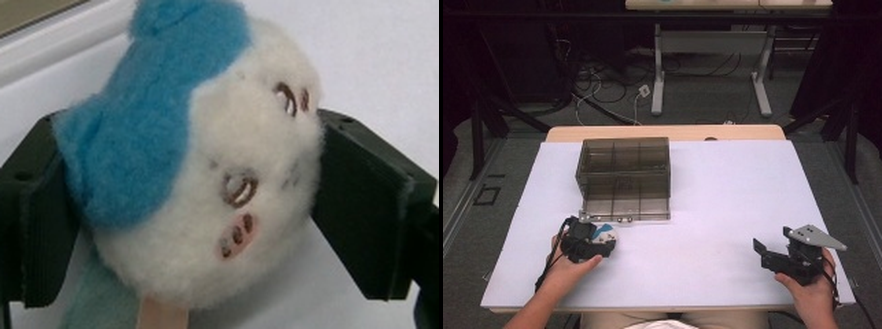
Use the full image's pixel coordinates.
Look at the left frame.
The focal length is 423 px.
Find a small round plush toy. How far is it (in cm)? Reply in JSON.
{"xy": [193, 166], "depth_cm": 7.1}
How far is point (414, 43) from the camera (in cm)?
12.9
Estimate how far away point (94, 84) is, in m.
0.117
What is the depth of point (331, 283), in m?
0.106
